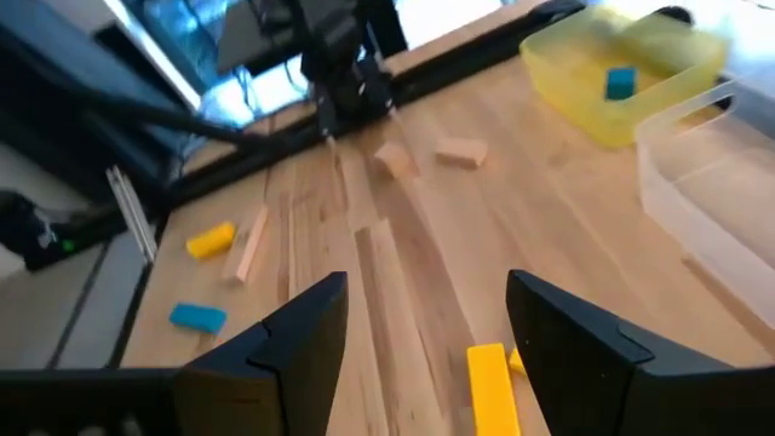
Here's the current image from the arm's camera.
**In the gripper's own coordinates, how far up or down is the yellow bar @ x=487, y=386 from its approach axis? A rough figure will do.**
Down: 6 in.

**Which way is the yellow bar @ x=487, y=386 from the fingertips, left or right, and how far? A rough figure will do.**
Right: 2 in.

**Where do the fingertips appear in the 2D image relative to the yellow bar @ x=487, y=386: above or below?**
Above.

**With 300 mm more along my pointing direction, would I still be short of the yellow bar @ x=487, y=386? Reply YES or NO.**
NO.

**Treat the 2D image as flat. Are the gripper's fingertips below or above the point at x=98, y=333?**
Above.

